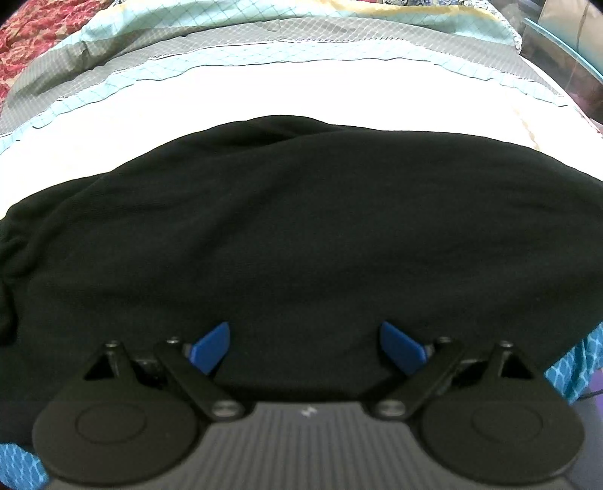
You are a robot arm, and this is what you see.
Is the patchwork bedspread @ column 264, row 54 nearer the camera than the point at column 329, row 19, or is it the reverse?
The patchwork bedspread @ column 264, row 54.
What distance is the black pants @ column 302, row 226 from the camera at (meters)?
0.157 meters.
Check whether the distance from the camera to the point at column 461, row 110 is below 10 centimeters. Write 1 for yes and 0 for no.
0
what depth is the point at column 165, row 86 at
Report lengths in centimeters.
26.4 centimeters.
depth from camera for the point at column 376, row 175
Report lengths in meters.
0.173 meters.
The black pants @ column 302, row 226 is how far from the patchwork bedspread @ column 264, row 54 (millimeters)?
309 millimeters.
